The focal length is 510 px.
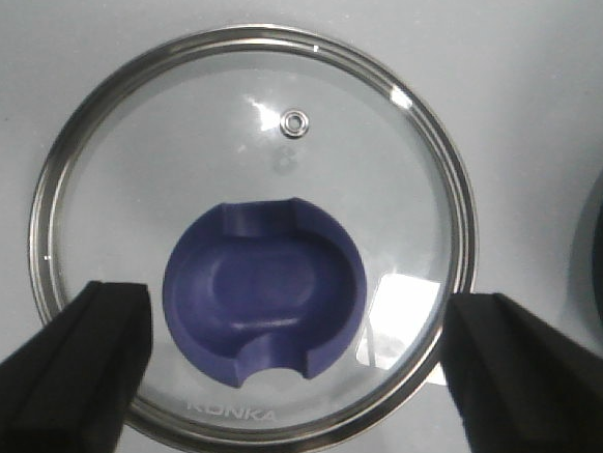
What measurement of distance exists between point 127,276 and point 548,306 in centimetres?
18.0

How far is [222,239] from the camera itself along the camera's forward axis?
15.3 centimetres

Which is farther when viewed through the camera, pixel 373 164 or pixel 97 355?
pixel 373 164

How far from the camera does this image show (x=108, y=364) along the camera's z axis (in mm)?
82

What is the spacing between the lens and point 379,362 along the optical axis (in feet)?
0.74

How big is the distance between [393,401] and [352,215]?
8.1 cm

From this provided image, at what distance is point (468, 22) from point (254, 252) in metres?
0.13

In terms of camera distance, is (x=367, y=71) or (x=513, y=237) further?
(x=513, y=237)

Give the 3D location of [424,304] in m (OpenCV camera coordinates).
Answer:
(0.053, 0.033, 0.221)

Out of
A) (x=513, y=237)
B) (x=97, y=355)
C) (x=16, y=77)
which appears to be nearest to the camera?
(x=97, y=355)

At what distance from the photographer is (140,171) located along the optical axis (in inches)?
7.86

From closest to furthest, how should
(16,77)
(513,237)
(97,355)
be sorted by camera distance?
(97,355) < (16,77) < (513,237)

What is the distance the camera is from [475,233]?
0.21 metres

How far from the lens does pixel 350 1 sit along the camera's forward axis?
19.5cm

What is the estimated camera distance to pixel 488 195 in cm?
21.5

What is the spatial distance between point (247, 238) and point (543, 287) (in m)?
0.14

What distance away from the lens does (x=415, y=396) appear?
230mm

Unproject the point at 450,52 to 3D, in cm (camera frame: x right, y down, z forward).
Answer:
(6.0, -7.0, 20.2)

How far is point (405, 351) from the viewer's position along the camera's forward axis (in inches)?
8.83

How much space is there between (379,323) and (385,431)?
5.1 cm

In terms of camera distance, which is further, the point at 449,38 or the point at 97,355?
the point at 449,38

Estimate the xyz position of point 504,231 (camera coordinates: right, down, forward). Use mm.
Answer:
(86, 2, 219)
